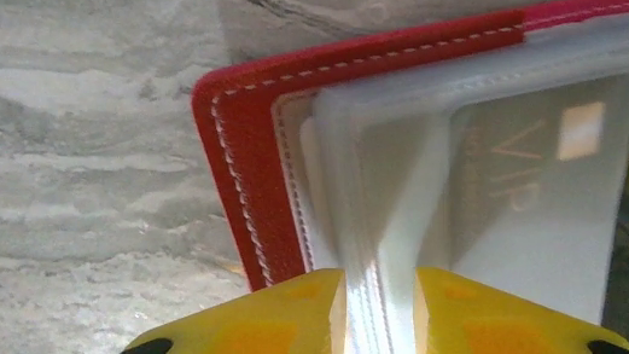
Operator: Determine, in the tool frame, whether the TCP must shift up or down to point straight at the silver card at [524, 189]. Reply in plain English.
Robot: In gripper coordinates, pointing straight at the silver card at [524, 189] requires the gripper to move up.
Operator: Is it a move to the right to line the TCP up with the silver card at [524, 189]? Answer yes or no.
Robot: yes
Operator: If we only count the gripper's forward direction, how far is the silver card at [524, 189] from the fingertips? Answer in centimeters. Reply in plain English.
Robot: Only counting the approach direction, the silver card at [524, 189] is forward of the fingertip plane by 0.6 cm.
